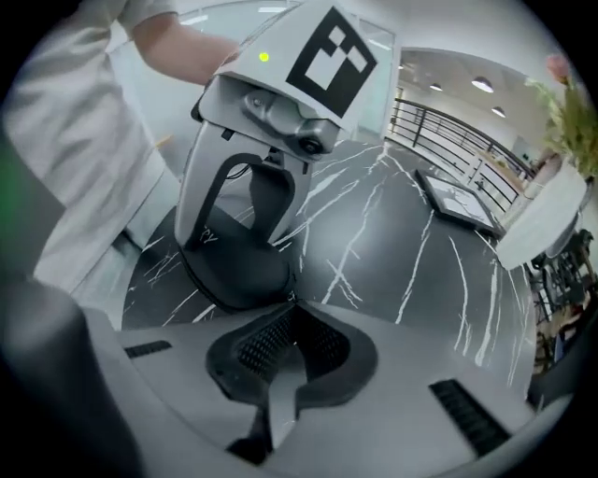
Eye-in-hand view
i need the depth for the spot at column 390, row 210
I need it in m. ~0.194 m
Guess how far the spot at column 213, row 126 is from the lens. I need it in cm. ~7.9 cm
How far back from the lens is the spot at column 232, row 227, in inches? ~4.9 in
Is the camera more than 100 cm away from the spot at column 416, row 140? yes
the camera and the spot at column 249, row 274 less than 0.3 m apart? yes
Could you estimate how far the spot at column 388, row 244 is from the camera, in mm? ~159 mm
